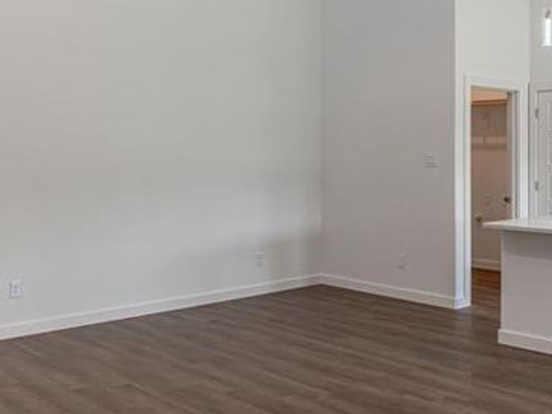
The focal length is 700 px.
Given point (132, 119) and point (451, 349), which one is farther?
point (132, 119)

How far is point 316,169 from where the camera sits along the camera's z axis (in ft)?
23.9

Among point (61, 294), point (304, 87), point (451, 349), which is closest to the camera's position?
point (451, 349)

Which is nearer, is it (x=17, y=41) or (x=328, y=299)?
(x=17, y=41)

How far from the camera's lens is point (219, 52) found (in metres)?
6.53

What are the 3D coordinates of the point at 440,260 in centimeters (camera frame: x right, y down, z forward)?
(148, 47, 618)

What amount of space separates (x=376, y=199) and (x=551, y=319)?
7.88ft

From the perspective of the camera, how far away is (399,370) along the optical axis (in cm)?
446

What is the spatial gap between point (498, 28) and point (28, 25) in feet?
13.4

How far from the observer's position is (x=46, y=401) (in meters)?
4.22

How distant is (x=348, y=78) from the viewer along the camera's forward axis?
6935 millimetres

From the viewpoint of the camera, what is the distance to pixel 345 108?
7004mm

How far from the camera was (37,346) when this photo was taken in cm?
536

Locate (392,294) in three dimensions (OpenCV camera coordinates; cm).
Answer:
(111, 82, 661)

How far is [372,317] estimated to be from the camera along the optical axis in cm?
588

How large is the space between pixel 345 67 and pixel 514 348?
3346mm

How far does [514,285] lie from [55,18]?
4.02 m

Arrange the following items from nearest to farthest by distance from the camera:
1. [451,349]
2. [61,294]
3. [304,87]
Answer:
[451,349] < [61,294] < [304,87]

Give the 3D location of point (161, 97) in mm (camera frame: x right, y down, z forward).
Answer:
(-969, -962, 6210)

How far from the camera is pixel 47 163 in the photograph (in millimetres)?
5652

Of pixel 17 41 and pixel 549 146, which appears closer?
pixel 17 41

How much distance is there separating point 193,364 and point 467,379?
1766mm

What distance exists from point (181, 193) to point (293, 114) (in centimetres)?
147
